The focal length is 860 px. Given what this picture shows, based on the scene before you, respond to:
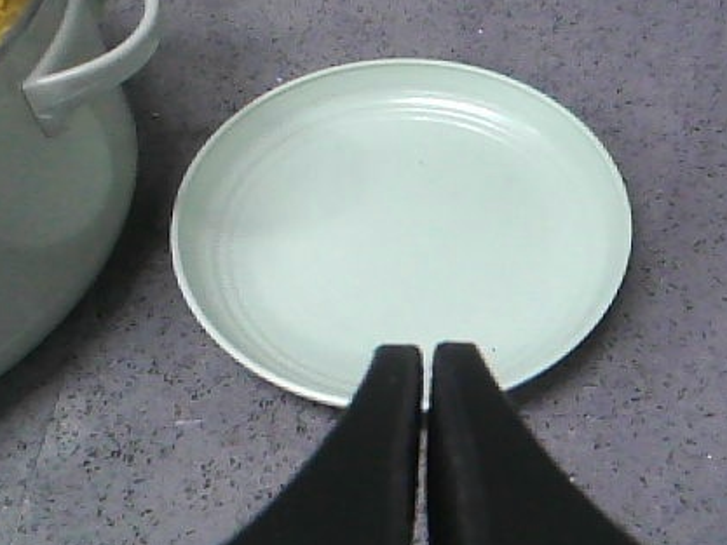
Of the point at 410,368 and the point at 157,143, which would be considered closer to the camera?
the point at 410,368

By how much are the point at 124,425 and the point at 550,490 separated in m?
0.292

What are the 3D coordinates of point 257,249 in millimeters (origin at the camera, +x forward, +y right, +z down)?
(387, -47, -10)

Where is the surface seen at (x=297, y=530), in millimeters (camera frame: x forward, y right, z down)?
(76, -5, 21)

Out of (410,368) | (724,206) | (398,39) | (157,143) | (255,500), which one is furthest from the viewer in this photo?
(398,39)

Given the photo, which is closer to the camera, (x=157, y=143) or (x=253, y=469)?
(x=253, y=469)

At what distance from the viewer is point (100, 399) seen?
0.358m

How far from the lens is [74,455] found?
13.55 inches

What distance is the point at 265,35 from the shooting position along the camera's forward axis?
0.497m

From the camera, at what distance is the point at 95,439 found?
348 millimetres

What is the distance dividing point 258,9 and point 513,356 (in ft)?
0.936

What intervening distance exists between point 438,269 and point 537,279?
0.141 feet

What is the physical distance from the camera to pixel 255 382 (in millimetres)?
357

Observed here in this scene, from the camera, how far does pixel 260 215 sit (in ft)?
1.306

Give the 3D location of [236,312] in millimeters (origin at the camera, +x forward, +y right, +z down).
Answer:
(360, -51, 16)

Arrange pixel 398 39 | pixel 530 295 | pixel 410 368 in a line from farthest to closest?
pixel 398 39 → pixel 530 295 → pixel 410 368

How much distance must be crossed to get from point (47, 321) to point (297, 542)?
11.56 inches

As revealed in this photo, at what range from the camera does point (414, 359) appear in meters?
0.112

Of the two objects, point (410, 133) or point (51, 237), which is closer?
point (51, 237)

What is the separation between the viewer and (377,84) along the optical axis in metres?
0.432

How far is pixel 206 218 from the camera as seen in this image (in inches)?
15.23

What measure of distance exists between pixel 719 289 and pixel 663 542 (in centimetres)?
11.8

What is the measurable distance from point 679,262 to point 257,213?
192mm
